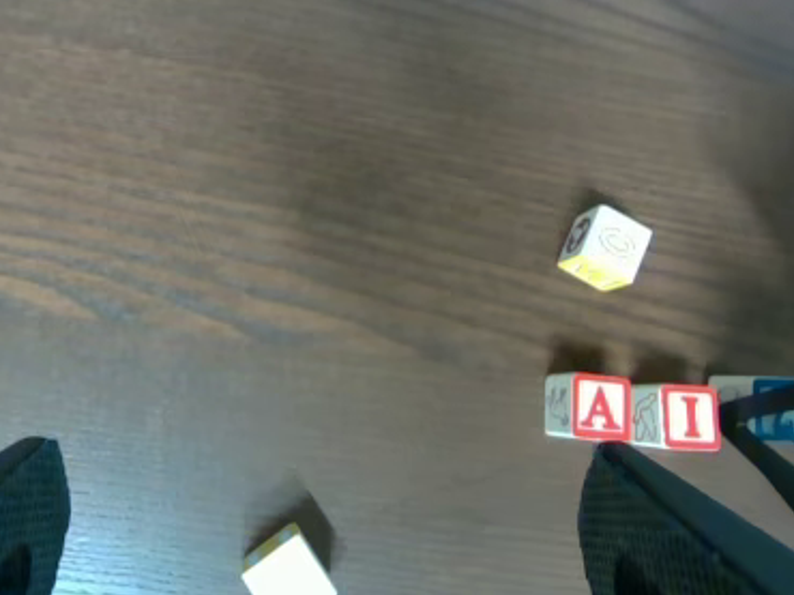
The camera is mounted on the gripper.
Give your best guess for how wide the red-lettered block seen at 586,409 is.
=> 39 mm
Give me the range from the camera to the red-lettered block seen at 586,409.
=> It's about 325 mm away.
